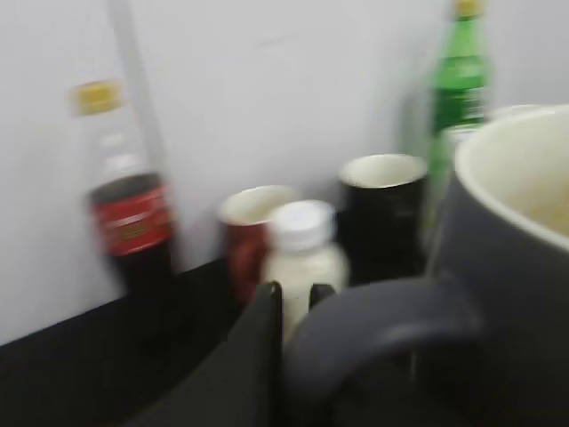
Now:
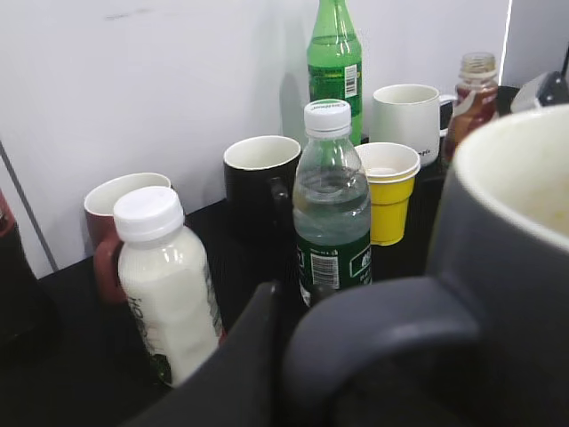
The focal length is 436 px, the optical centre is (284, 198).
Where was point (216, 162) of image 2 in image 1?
[330, 177]
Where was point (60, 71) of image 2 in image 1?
[209, 92]
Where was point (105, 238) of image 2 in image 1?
[241, 244]
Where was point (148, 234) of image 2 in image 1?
[299, 243]
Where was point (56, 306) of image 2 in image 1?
[192, 301]
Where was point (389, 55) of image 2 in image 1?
[513, 76]
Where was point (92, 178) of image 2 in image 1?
[225, 187]
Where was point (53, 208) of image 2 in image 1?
[191, 213]
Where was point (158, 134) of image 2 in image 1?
[283, 150]
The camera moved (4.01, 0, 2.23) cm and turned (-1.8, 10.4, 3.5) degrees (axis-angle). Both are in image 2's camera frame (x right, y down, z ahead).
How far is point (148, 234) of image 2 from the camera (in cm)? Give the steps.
In image 1: (299, 243)
Lens distortion: small
Corrected for the turn = (299, 243) rotated by (1.8, -10.4, -3.5) degrees = (222, 231)
Shift in x = 222 - 148 = 74 px
Pixels from centre = 222 - 284 = -62 px
Depth = (focal length * move right - pixels from centre * move ahead) / shift = (436 * 4.01 - (-62) * 2.23) / 74 = (1748.36 - (-138.26)) / 74 = 1886.62 / 74 = 25.5 cm
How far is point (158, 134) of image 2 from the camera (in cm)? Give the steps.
In image 1: (283, 150)
Lens distortion: small
Corrected for the turn = (283, 150) rotated by (1.8, -10.4, -3.5) degrees = (199, 138)
Shift in x = 199 - 158 = 41 px
Pixels from centre = 199 - 284 = -85 px
Depth = (focal length * move right - pixels from centre * move ahead) / shift = (436 * 4.01 - (-85) * 2.23) / 41 = (1748.36 - (-189.55)) / 41 = 1937.91 / 41 = 47.3 cm
